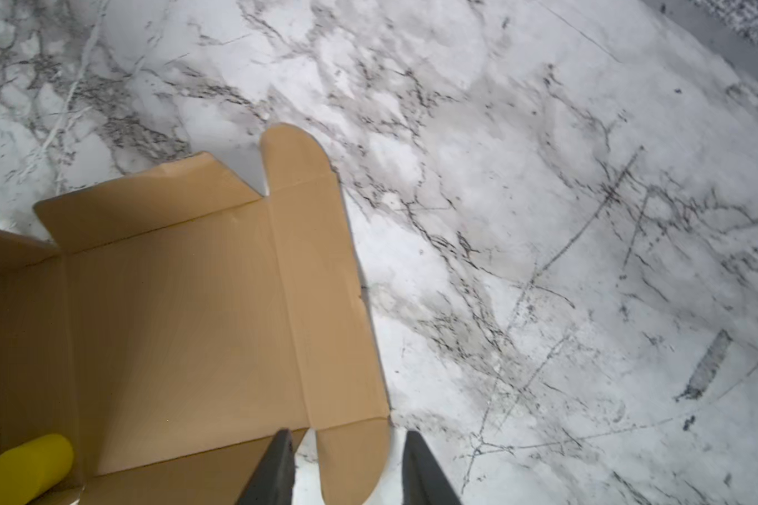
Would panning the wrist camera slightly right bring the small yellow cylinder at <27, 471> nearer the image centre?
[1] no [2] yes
1
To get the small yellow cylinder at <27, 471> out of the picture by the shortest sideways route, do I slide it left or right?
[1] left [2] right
1
